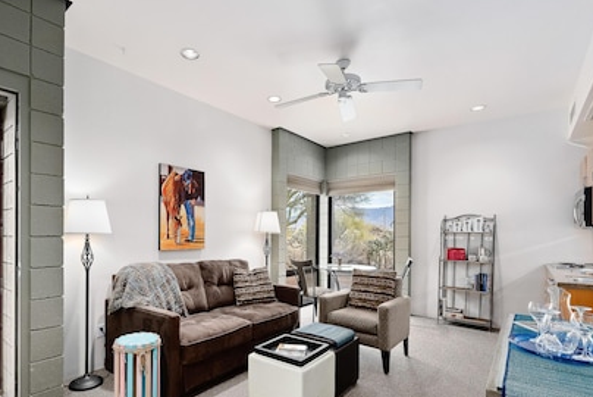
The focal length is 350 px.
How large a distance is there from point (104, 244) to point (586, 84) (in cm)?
443

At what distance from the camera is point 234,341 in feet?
9.52

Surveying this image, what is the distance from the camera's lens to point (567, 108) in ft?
15.8

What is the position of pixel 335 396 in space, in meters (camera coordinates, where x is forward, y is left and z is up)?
(2.62, -0.28, -1.51)

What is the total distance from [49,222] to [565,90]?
17.0 ft

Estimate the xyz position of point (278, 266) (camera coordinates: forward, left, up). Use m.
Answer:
(5.15, 0.31, -1.03)

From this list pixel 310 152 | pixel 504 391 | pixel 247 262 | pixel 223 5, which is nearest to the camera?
pixel 504 391

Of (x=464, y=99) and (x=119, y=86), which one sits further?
(x=464, y=99)

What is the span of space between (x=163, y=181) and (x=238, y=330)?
1.78 m

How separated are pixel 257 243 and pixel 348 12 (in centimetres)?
323

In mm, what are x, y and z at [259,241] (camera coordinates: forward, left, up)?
(5089, 588, -655)

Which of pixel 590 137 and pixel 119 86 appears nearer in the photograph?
pixel 119 86

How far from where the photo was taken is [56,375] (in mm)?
2132

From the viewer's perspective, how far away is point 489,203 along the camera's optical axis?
5.29m

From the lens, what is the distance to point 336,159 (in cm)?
646

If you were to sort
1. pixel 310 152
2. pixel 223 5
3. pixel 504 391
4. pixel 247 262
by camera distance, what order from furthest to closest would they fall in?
pixel 310 152
pixel 247 262
pixel 223 5
pixel 504 391

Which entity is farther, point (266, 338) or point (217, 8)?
point (266, 338)

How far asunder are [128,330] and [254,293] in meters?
1.42

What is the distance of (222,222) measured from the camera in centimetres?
448

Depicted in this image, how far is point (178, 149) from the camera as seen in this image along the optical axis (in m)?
3.94

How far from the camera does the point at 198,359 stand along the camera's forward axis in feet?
8.42

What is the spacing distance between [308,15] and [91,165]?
7.30 ft

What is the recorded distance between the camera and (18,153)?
82.6 inches
